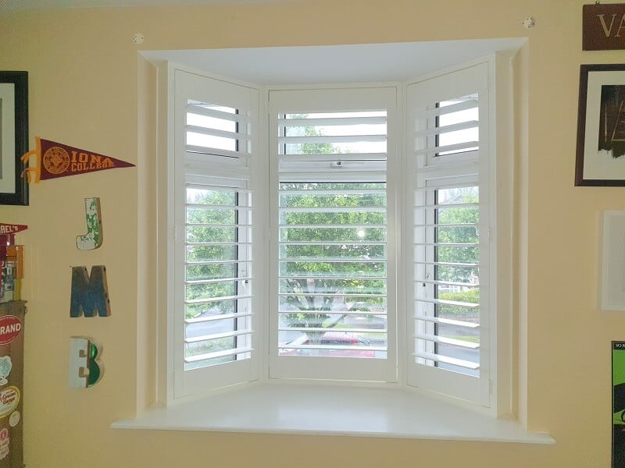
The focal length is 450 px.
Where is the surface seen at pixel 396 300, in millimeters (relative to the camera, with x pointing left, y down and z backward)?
(-382, 304, -2066)

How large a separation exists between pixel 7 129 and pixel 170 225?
72 centimetres

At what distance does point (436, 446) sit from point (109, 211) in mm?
1513

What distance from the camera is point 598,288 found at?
1617mm

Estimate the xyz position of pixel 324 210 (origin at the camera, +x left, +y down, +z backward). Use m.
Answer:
(-0.06, -0.11, -2.09)

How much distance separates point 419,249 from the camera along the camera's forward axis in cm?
203

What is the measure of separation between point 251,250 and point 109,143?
74 cm

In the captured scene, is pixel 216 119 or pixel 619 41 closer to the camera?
pixel 619 41

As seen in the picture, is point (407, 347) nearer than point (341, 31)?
No

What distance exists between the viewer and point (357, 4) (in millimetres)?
1706

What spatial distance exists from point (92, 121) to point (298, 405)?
141cm

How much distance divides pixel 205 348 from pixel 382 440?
0.85 m

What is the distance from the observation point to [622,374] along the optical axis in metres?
1.61

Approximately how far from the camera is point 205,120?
204 cm

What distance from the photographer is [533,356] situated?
1.64 m

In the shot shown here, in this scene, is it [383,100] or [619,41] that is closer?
[619,41]

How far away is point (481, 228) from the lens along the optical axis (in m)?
1.82

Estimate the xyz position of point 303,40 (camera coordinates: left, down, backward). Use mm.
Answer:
(34, -733, -1723)

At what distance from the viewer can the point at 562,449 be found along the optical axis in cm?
162

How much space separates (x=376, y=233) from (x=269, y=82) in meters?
0.86

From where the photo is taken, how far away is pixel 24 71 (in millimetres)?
1792
